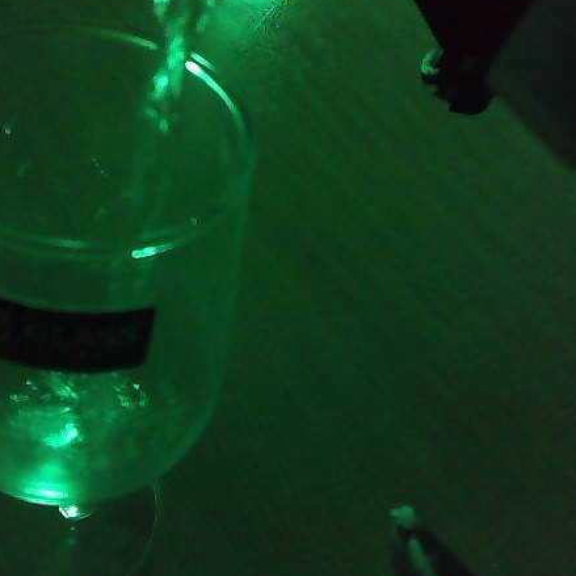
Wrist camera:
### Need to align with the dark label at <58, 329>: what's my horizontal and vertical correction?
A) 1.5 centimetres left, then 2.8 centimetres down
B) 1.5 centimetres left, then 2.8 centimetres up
B

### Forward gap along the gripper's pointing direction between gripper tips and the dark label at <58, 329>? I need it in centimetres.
1.1 centimetres

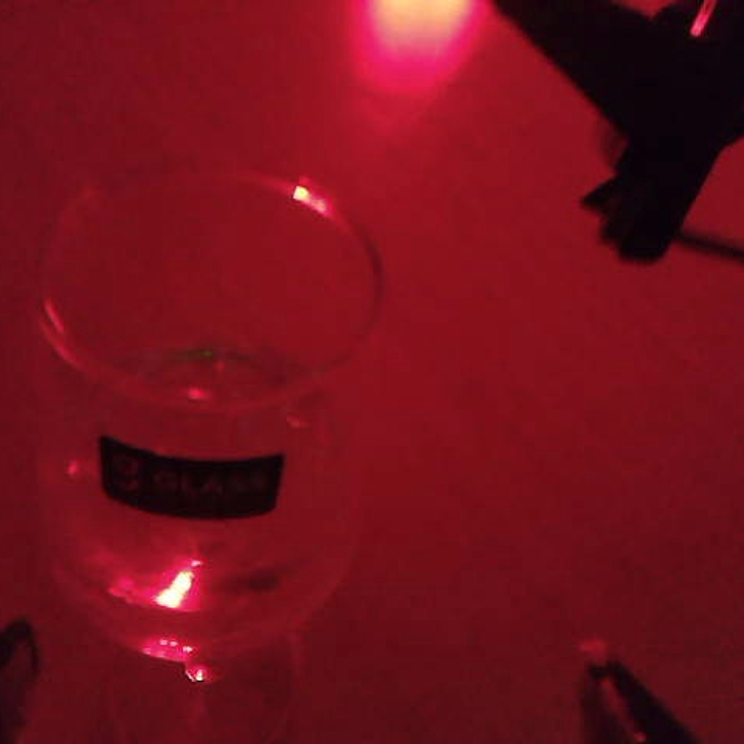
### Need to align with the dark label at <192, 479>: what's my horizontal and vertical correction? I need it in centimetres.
2.0 centimetres left, then 1.1 centimetres up

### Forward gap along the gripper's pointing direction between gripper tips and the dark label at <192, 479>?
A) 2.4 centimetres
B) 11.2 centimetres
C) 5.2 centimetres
A

